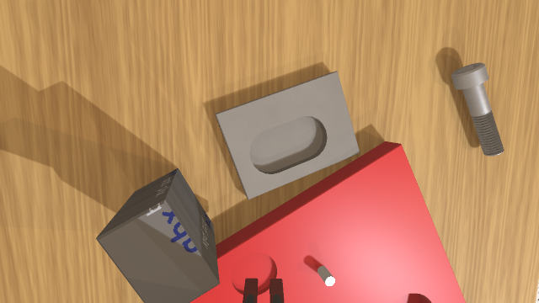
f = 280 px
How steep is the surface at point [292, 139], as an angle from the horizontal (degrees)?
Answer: Approx. 0 deg.
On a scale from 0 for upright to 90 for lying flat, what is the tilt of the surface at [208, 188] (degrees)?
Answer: Approx. 90 deg.
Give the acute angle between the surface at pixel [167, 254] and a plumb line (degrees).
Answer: Approx. 90 deg.
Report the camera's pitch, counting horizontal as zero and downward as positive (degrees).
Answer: Approx. 74 deg.
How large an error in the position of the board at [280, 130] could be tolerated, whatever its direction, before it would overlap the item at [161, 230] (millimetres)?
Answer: Approx. 25 mm.
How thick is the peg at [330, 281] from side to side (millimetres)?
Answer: Approx. 6 mm.
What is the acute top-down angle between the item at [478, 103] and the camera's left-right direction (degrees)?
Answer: Approx. 62 deg.
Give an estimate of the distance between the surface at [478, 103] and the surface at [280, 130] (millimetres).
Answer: Approx. 132 mm.
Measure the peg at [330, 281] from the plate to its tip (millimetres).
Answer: Approx. 12 mm.
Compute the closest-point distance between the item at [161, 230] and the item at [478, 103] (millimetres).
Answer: Approx. 179 mm.
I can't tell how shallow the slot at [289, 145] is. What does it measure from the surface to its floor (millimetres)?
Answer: Approx. 6 mm.
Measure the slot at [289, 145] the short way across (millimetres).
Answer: Approx. 26 mm.
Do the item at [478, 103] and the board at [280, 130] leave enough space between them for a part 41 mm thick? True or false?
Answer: True.
